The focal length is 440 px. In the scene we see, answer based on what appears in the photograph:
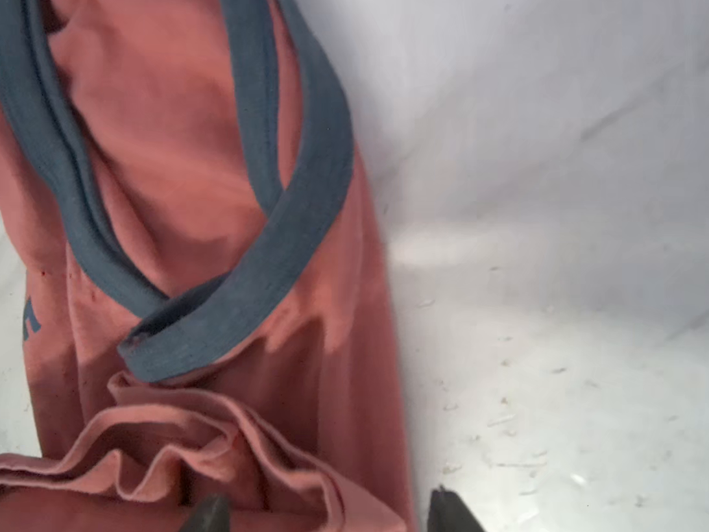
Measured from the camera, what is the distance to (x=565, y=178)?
0.12 m

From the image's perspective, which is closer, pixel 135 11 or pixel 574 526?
pixel 574 526

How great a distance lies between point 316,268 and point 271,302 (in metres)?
0.02

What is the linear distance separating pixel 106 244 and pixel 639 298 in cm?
19.5

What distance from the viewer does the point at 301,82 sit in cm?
13.3

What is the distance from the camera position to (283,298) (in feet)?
0.46

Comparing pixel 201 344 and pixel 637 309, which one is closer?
pixel 637 309

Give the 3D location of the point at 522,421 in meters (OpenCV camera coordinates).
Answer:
(0.050, 0.044, 0.136)

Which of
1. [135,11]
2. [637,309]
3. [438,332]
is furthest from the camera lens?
[135,11]

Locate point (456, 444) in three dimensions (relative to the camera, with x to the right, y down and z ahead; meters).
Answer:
(0.033, 0.054, 0.145)

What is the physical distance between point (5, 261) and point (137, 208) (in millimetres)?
119

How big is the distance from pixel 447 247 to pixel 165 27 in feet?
0.44

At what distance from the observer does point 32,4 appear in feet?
0.60

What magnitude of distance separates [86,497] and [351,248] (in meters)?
0.14

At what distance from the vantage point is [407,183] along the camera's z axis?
0.467ft

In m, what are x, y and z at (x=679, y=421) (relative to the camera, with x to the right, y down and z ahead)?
(0.084, 0.038, 0.120)

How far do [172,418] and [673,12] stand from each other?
18.8cm

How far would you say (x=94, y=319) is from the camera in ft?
0.63

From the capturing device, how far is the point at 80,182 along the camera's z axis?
0.19 m

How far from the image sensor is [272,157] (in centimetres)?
13.8

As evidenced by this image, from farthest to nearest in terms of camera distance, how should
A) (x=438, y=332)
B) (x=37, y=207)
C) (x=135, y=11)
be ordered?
(x=37, y=207) > (x=135, y=11) > (x=438, y=332)

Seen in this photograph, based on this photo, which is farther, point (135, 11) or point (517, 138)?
point (135, 11)

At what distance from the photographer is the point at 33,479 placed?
6.88 inches
